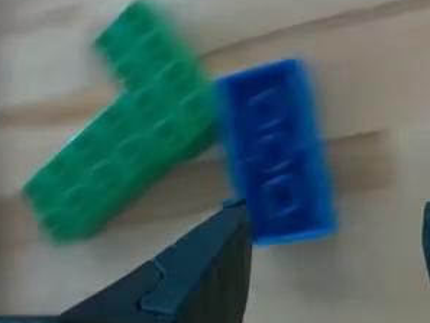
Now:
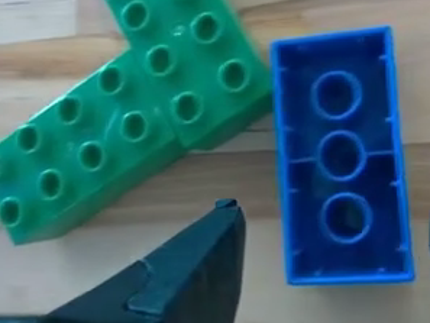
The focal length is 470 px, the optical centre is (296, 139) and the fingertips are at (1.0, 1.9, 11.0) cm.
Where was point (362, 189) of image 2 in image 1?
[291, 174]
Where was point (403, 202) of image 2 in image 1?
[325, 180]
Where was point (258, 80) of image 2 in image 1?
[211, 106]
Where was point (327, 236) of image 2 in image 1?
[271, 210]
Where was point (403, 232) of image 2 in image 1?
[325, 200]
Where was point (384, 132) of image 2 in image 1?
[301, 133]
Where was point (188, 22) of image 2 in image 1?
[160, 71]
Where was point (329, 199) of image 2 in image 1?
[269, 184]
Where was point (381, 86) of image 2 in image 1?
[297, 101]
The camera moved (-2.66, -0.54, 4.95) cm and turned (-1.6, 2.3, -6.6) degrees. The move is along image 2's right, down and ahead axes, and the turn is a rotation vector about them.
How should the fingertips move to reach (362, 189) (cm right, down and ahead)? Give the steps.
Match in image 1: (291, 174)
Lens distortion: small
Corrected for the turn = (291, 174) rotated by (1.6, -2.3, 6.6) degrees = (269, 159)
Disparity in x = 269 - 362 = -93 px
Pixels from centre = 269 - 296 = -27 px
Depth = (focal length * move right - pixels from centre * move ahead) / disparity = (470 * (-2.66) - (-27) * 4.95) / (-93) = (-1250.2 - (-133.65)) / (-93) = -1116.55 / (-93) = 12.0 cm
Right of the camera = (x - centre x) * depth / focal length = (362 - 296) * 12.0 / 470 = 1.7 cm
Down from the camera = (y - centre y) * depth / focal length = (189 - 139) * 12.0 / 470 = 1.3 cm
From the fingertips = (right, down, depth) - fingertips = (1.7, 1.3, 12.0) - (1.0, 1.9, 11.0) = (0.7, -0.6, 1.0) cm
Between the fingers? maybe
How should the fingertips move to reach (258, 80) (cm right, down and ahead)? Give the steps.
Match in image 1: (211, 106)
Lens distortion: small
Corrected for the turn = (211, 106) rotated by (1.6, -2.3, 6.6) degrees = (196, 82)
Disparity in x = 196 - 258 = -62 px
Pixels from centre = 196 - 296 = -100 px
Depth = (focal length * move right - pixels from centre * move ahead) / disparity = (470 * (-2.66) - (-100) * 4.95) / (-62) = (-1250.2 - (-495)) / (-62) = -755.2 / (-62) = 12.2 cm
Right of the camera = (x - centre x) * depth / focal length = (258 - 296) * 12.2 / 470 = -1.0 cm
Down from the camera = (y - centre y) * depth / focal length = (80 - 139) * 12.2 / 470 = -1.5 cm
From the fingertips = (right, down, depth) - fingertips = (-1.0, -1.5, 12.2) - (1.0, 1.9, 11.0) = (-2.0, -3.4, 1.2) cm
Between the fingers? no
